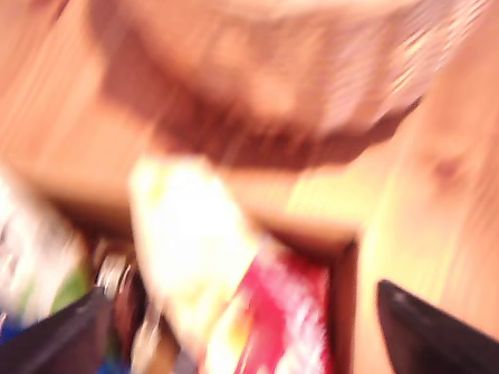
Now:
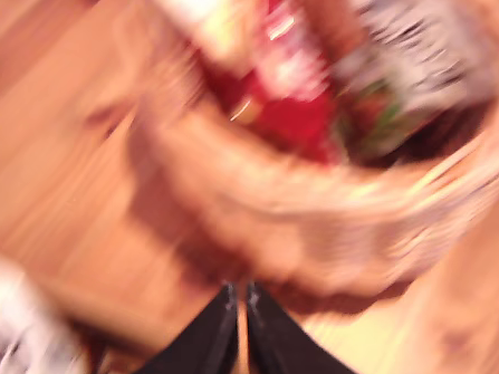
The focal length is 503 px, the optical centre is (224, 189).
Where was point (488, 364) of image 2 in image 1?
[480, 187]
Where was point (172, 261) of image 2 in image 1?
[155, 138]
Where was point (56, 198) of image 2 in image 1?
[12, 95]
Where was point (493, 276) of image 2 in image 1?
[477, 103]
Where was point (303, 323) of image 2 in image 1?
[295, 181]
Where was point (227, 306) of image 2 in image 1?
on the gripper
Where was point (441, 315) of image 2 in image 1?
[430, 149]
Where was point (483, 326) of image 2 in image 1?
[472, 153]
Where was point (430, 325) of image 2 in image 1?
[420, 160]
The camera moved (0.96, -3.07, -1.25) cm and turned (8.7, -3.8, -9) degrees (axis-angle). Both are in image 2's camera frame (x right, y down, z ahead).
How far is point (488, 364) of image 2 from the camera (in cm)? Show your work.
Match in image 1: (480, 187)
Lens distortion: small
Corrected for the turn = (480, 187) rotated by (-8.7, 3.8, 9) degrees = (519, 310)
Shift in y = 310 - 364 = -54 px
Pixels from centre = 310 - 189 = 121 px
Depth = (focal length * move down - pixels from centre * move ahead) / shift = (503 * (-3.07) - 121 * (-1.25)) / (-54) = (-1544.21 - (-151.25)) / (-54) = -1392.96 / (-54) = 25.8 cm
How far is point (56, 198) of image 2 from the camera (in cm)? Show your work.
Match in image 1: (12, 95)
Lens distortion: small
Corrected for the turn = (12, 95) rotated by (-8.7, 3.8, 9) degrees = (65, 146)
Shift in y = 146 - 198 = -52 px
Pixels from centre = 146 - 189 = -43 px
Depth = (focal length * move down - pixels from centre * move ahead) / shift = (503 * (-3.07) - (-43) * (-1.25)) / (-52) = (-1544.21 - 53.75) / (-52) = -1597.96 / (-52) = 30.7 cm
